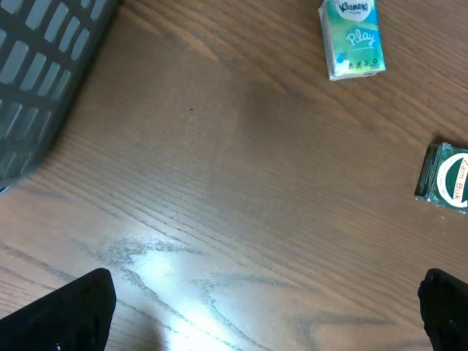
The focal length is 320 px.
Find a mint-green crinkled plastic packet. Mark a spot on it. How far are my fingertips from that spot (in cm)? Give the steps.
Where the fingertips would meet: pixel (261, 288), depth ≈ 9.5 cm
Mint-green crinkled plastic packet: pixel (352, 39), depth ≈ 29.9 cm
Ahead = object depth - fingertip depth = 29.9 - 9.5 = 20.4 cm
Right of the fingertips ≈ 8.4 cm
Down from the fingertips ≈ -16.4 cm
Total distance = √(ahead² + right² + down²) = √(20.4² + 8.4² + (-16.4)²) = 27.5 cm
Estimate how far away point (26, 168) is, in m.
0.27
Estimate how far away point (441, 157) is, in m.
0.32
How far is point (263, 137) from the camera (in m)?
0.32
